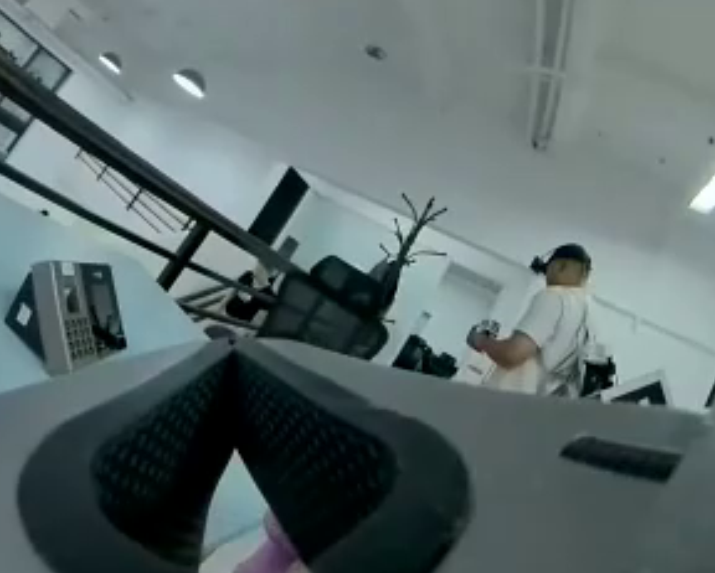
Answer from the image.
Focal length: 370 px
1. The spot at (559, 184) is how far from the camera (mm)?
around 4051 millimeters
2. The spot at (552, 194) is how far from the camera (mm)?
around 4070 millimeters
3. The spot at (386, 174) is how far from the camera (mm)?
around 4419 millimeters
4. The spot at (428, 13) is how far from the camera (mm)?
around 2908 millimeters
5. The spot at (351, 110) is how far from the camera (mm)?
around 4424 millimeters
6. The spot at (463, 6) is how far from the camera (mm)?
around 2705 millimeters
